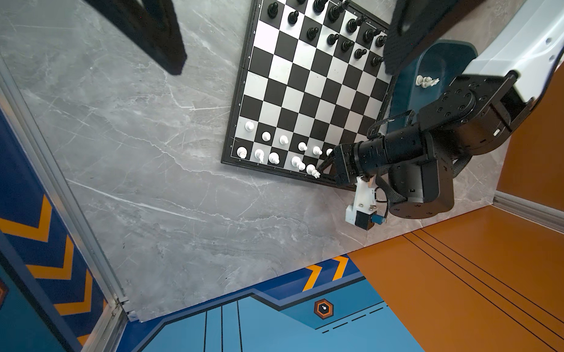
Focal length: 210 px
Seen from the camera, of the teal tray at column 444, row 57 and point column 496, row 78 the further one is the teal tray at column 444, row 57.
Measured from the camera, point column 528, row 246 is 544 mm away.
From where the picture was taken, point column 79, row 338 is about 390 mm away.
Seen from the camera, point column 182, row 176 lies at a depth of 395 mm.
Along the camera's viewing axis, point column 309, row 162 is 436 mm out.
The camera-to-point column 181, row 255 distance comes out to 442 mm.
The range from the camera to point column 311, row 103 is 399 mm.
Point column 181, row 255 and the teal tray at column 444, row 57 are 711 mm apart.
